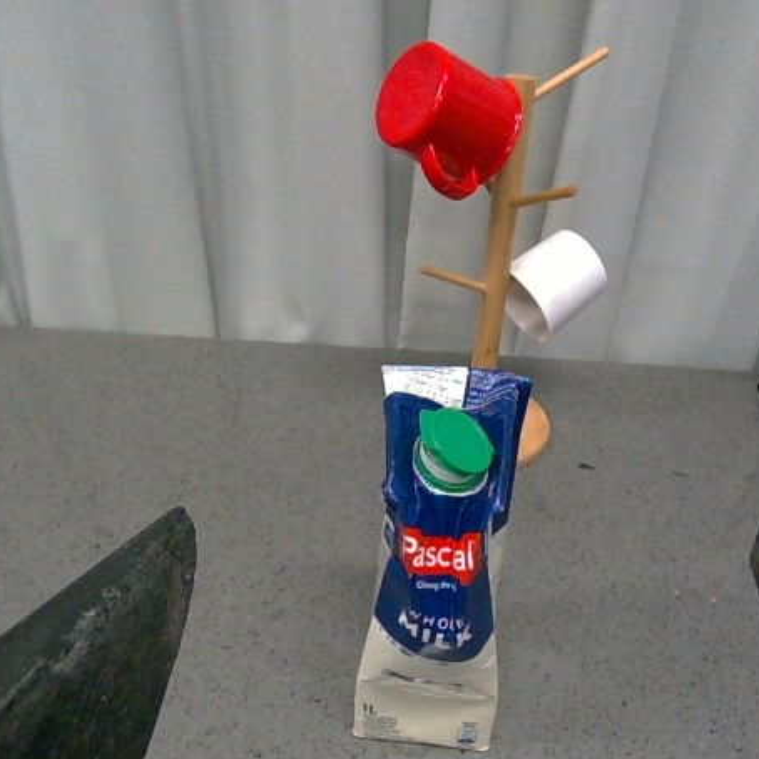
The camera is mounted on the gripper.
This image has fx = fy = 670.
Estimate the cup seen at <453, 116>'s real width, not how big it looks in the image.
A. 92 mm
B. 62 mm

A. 92 mm

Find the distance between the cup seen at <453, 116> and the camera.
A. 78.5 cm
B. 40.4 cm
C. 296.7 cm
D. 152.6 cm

B. 40.4 cm

